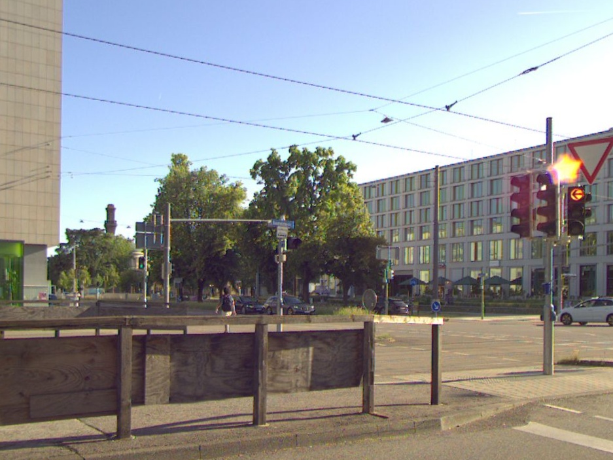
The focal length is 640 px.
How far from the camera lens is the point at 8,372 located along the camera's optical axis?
5062 mm

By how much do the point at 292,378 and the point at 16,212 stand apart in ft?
114

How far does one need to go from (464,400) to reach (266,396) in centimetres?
247

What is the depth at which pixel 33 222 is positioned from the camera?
123 ft

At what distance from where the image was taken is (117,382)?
5501mm

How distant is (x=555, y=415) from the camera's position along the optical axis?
7.52 metres

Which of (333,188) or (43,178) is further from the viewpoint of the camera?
(333,188)

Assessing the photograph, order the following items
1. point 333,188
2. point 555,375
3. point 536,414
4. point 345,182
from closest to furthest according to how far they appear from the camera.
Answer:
point 536,414 < point 555,375 < point 333,188 < point 345,182

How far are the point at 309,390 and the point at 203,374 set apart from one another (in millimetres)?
2615

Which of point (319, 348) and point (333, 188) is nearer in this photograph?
point (319, 348)

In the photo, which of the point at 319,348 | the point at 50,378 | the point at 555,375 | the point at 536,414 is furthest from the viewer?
the point at 555,375

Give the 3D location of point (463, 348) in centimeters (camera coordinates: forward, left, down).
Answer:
(1649, -394, 290)

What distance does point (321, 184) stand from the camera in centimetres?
6817

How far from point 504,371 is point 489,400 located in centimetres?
311

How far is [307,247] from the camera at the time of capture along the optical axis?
206 ft

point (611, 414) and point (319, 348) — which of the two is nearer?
point (319, 348)

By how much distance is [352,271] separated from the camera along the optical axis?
6039 cm

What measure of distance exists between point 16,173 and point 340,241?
31.9 meters

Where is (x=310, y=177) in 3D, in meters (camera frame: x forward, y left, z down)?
(68.33, -0.25, -5.14)

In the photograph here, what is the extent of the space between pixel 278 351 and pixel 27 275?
114 feet

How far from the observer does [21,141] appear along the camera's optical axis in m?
37.5

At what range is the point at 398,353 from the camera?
14954 mm

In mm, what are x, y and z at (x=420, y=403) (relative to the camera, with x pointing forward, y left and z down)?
(7574, -1330, 1967)
